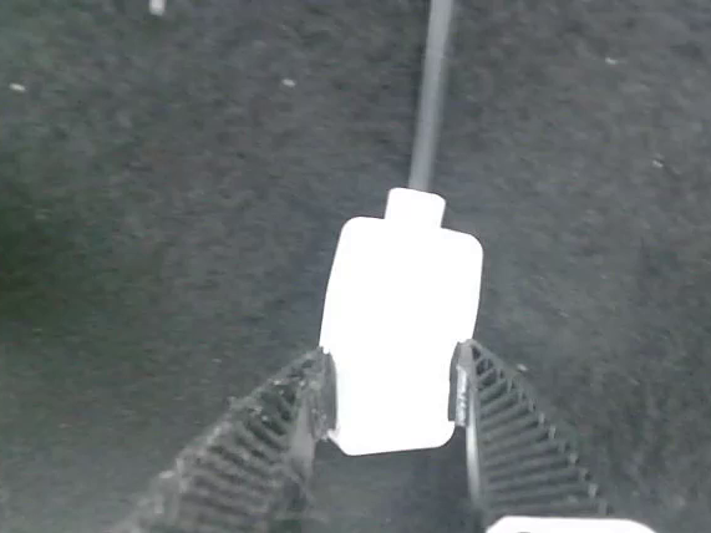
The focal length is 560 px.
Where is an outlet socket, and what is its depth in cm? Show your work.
Location: (402, 313)
Opposite edges: (374, 453), (421, 192)
Size in the image = sqrt((421 - 374)^2 + (453 - 192)^2) = 265 px
Actual size ≈ 6.0 cm
Depth = focal length * actual size / size in the image = 560 * 6.0 / 265 = 12.7 cm
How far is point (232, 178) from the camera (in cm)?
13.1
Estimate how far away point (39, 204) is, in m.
0.130
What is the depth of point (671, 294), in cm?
14.1
